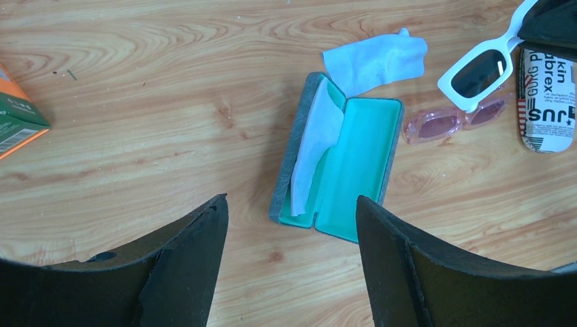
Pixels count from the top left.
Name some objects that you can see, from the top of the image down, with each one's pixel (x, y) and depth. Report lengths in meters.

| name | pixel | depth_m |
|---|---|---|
| blue cleaning cloth | [356, 68] | 0.359 |
| sunglasses pouch | [546, 89] | 0.377 |
| blue cleaning cloth | [324, 122] | 0.318 |
| pink sunglasses | [427, 125] | 0.353 |
| sunglasses pouch | [360, 163] | 0.326 |

